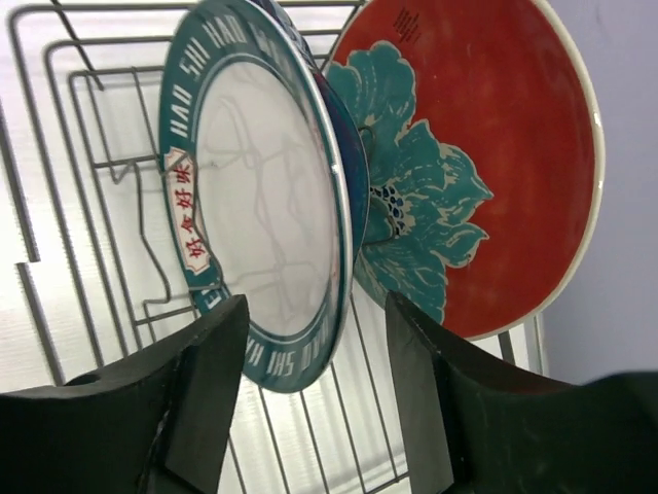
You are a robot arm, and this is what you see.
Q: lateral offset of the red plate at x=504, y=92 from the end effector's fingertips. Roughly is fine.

right: 9 centimeters

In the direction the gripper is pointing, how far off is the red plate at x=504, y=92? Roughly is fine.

11 centimeters

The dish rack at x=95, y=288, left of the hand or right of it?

left

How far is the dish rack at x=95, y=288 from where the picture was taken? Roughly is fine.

28 centimeters

